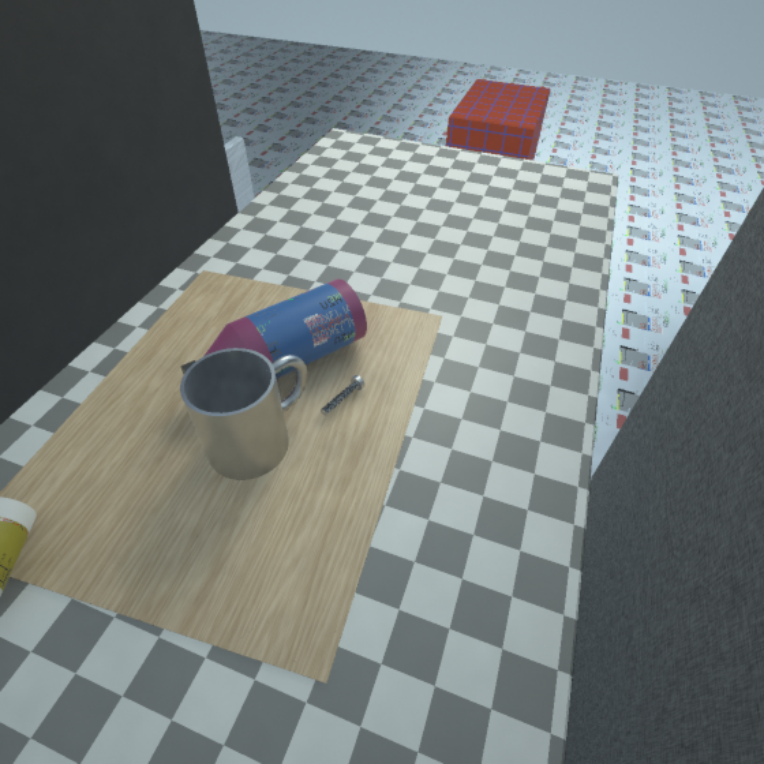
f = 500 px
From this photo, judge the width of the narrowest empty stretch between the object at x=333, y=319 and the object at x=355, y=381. about 3.7 cm
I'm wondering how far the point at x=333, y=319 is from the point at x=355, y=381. about 6.5 cm
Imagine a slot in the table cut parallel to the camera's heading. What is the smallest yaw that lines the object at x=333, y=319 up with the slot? about 53 degrees
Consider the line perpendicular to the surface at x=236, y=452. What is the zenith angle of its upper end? about 90 degrees
